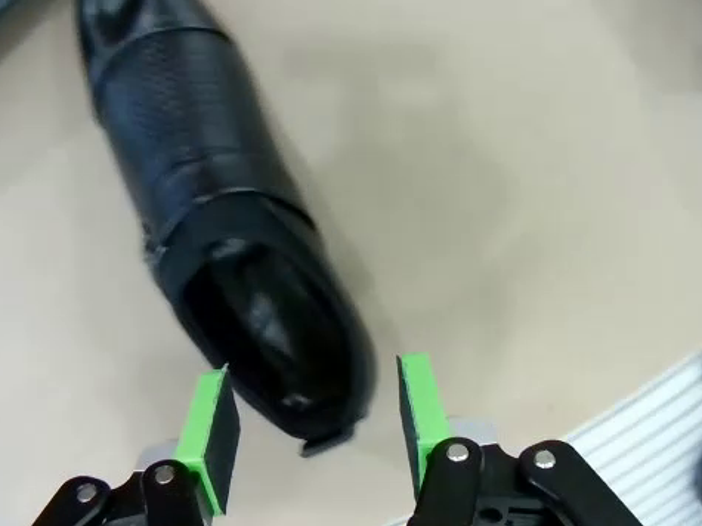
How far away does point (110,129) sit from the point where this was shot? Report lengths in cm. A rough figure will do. approximately 24 cm
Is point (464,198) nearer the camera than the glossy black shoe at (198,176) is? no
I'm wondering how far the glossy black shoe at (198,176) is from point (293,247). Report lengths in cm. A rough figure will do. approximately 5 cm
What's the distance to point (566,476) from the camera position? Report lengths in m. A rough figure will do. approximately 0.09 m
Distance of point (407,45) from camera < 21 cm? no
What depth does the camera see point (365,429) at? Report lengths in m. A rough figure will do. approximately 0.34 m
